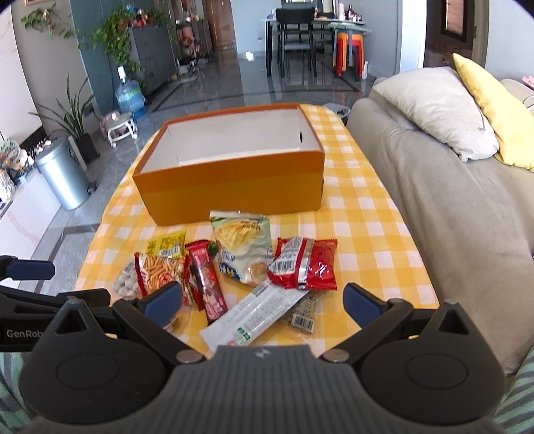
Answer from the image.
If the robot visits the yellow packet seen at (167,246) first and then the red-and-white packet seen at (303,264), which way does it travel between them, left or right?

right

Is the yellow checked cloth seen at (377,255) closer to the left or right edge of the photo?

right

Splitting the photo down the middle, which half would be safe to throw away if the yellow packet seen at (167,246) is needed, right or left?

right

